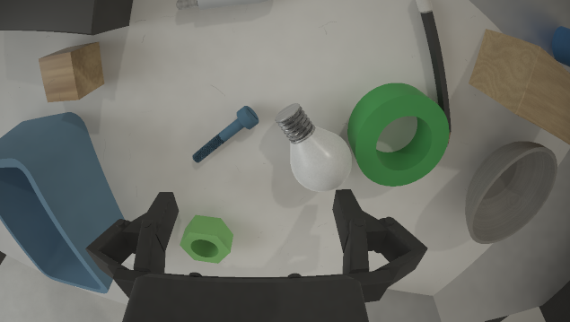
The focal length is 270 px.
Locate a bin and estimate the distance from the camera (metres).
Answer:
(61, 190), 0.114 metres

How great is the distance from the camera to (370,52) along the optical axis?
0.121 m

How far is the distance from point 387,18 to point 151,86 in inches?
4.93

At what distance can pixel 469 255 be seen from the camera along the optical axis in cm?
21.6

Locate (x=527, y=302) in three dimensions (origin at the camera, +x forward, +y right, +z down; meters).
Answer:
(0.349, 0.531, 0.290)

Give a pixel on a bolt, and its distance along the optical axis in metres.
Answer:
[243, 120], 0.129 metres

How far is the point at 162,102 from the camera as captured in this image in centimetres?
13.3

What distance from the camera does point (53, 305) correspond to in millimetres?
373

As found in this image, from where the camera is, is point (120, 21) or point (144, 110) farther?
point (144, 110)

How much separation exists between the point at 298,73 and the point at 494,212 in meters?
0.185

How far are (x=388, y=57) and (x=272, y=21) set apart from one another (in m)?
0.059

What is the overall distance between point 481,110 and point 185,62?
6.85 inches

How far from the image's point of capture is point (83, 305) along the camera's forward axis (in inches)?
16.06

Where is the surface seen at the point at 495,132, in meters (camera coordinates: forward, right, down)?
(0.143, 0.143, -0.022)

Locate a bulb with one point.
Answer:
(314, 151)

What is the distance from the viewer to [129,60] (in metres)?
0.119

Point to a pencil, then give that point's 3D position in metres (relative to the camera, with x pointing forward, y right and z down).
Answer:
[434, 53], at (0.113, 0.075, -0.055)

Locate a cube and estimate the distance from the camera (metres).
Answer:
(72,72), 0.095 metres

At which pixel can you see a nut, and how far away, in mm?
[208,232], 167 mm

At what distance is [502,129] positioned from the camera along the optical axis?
141mm

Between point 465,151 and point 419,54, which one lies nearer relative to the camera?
point 419,54

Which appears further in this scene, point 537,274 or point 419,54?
point 537,274

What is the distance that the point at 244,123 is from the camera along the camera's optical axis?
0.424 feet
